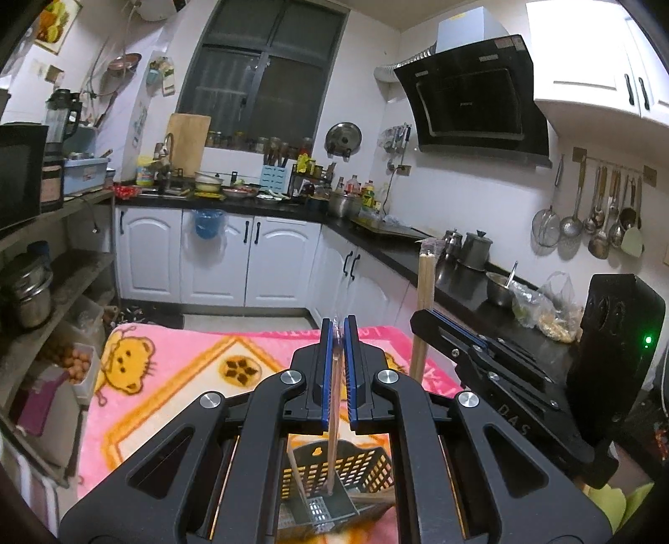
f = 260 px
depth of the pink cartoon-bear blanket at 167,377 (metres) = 0.39
distance camera to the spot at pixel 222,111 (metres) = 1.62
estimated depth of the spot at pixel 412,321 (metres) = 0.16
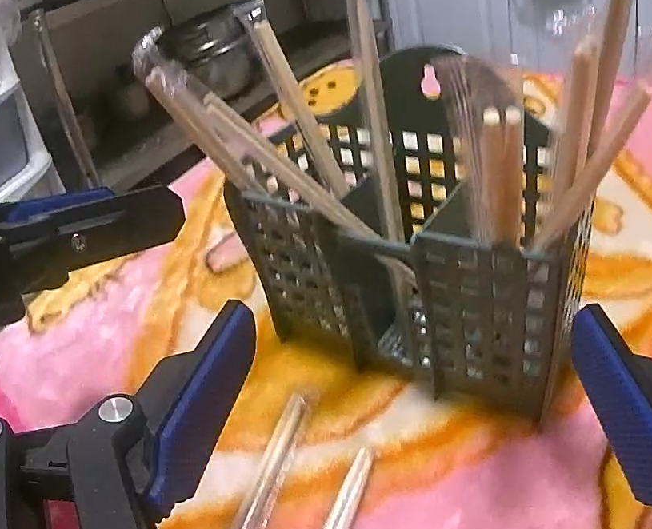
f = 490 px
depth of the dark green slotted utensil caddy at 474,298 (metres) = 0.20
distance camera to the spot at pixel 326,522 (metres) = 0.21
estimated depth of the spot at pixel 22,41 (metres) = 0.72
